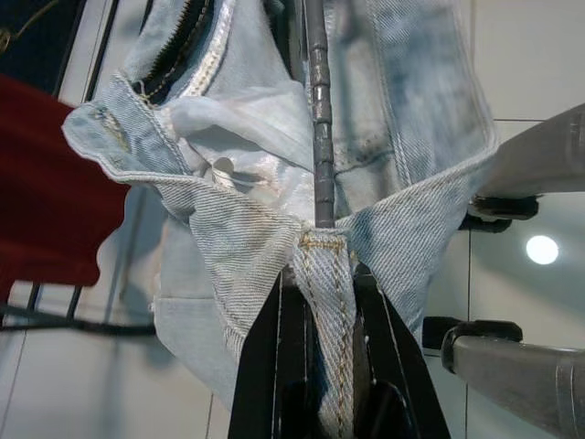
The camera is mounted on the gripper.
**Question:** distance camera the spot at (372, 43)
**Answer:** 6.5 inches.

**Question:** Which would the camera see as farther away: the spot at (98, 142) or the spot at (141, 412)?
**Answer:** The spot at (141, 412).

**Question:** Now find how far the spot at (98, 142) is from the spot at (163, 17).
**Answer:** 2.8 inches.

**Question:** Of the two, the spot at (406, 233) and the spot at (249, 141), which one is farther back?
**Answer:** The spot at (249, 141).

